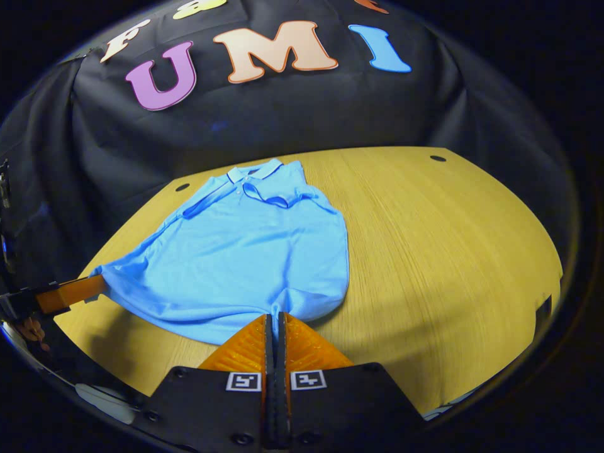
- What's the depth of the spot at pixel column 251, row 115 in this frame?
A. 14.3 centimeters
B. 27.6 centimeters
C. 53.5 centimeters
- C.
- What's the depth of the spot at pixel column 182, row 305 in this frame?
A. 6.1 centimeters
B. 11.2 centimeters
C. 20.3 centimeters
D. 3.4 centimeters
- C.
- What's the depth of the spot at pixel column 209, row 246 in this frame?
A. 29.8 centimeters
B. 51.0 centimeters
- A.
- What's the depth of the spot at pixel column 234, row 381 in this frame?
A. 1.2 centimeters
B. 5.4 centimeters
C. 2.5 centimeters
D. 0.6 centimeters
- B.
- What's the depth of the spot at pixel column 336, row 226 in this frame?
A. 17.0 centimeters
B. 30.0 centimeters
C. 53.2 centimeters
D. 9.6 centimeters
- B.
